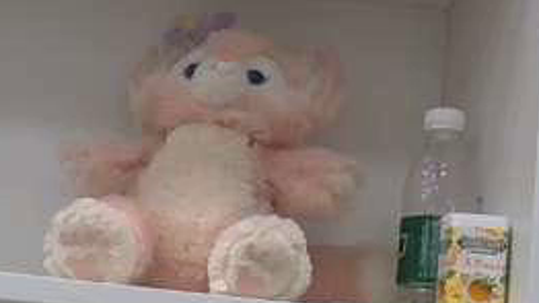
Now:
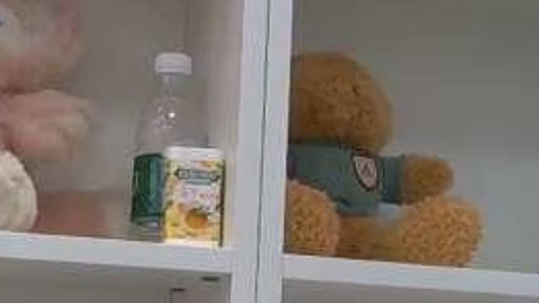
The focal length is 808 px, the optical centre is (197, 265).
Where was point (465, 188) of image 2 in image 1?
out of view
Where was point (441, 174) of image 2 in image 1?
out of view
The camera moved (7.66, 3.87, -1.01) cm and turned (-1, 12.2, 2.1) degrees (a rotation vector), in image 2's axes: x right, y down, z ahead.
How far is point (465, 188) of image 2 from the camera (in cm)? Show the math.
Same point in image 1: out of view, so can't triangulate
Depth: about 89.8 cm
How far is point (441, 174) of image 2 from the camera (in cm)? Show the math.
Same point in image 1: out of view, so can't triangulate
Depth: about 78.8 cm
